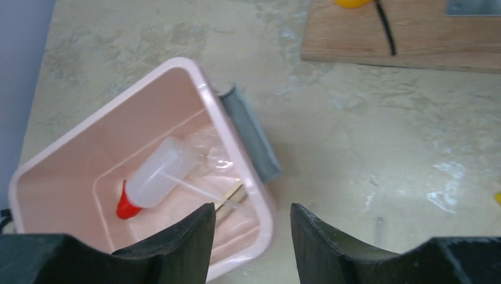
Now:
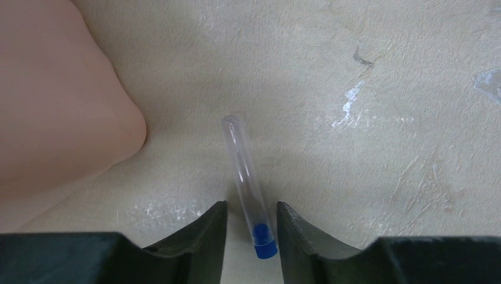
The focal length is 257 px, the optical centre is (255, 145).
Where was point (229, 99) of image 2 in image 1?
[313, 196]
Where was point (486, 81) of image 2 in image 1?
[433, 196]
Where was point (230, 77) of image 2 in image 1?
[314, 186]
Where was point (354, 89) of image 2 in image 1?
[371, 195]
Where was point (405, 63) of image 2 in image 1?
[394, 186]
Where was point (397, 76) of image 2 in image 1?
[390, 191]
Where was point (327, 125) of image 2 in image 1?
[358, 211]
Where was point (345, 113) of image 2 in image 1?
[366, 206]
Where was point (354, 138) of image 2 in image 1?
[371, 218]
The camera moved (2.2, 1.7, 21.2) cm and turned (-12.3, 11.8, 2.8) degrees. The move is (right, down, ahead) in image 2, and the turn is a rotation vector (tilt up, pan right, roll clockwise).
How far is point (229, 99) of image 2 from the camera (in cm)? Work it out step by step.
Same point in image 1: (313, 196)
Lens distortion: small
Corrected for the turn = (313, 196) rotated by (12.3, -11.8, -2.8) degrees = (259, 138)
Shift in y = 138 - 99 = 39 px
Pixels from centre = 138 - 145 = -7 px
Depth = (focal length * move down - pixels from centre * move ahead) / shift = (257 * 1.7 - (-7) * 21.2) / 39 = (436.9 - (-148.4)) / 39 = 585.3 / 39 = 15.0 cm
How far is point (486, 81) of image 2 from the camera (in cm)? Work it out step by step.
Same point in image 1: (433, 196)
Lens distortion: small
Corrected for the turn = (433, 196) rotated by (12.3, -11.8, -2.8) degrees = (362, 131)
Shift in x = 362 - 486 = -124 px
Pixels from centre = 362 - 255 = 107 px
Depth = (focal length * move right - pixels from centre * move ahead) / shift = (257 * 2.2 - 107 * 21.2) / (-124) = (565.4 - 2268.4) / (-124) = -1703 / (-124) = 13.7 cm
